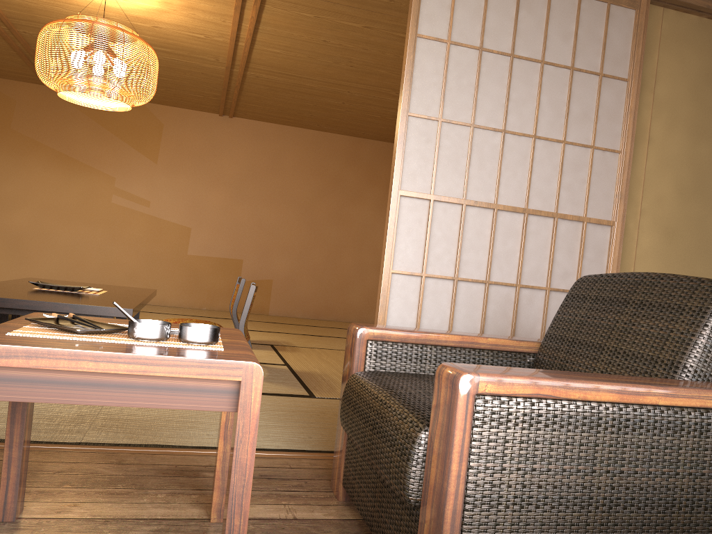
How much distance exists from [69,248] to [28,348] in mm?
7089

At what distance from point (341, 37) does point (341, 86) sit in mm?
1276

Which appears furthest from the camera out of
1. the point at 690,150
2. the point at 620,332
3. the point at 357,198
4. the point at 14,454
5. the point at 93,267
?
the point at 357,198

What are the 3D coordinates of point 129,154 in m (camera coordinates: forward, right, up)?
(7.62, -2.80, 1.54)

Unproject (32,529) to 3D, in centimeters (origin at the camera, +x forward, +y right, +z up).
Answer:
(145, -76, -59)

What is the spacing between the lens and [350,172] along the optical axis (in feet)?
27.3

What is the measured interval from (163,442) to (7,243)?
623cm

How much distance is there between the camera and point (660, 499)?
1225mm

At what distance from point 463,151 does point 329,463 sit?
1802mm

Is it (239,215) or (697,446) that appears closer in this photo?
(697,446)

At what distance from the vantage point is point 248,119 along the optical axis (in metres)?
7.95

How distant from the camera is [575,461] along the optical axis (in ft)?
3.85

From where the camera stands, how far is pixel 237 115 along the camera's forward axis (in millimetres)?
7825

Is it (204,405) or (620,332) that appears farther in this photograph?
(620,332)

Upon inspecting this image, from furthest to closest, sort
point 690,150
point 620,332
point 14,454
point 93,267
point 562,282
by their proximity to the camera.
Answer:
point 93,267
point 562,282
point 690,150
point 620,332
point 14,454

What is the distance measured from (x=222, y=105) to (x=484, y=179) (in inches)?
194

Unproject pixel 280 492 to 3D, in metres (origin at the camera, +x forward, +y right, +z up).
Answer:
(1.86, -0.23, -0.64)

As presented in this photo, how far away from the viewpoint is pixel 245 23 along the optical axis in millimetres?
4747

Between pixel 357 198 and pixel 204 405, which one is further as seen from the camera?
pixel 357 198

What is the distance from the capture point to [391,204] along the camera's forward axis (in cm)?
228

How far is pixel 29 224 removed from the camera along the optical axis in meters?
7.36

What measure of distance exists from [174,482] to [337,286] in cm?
651

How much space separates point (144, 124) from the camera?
7.64 m
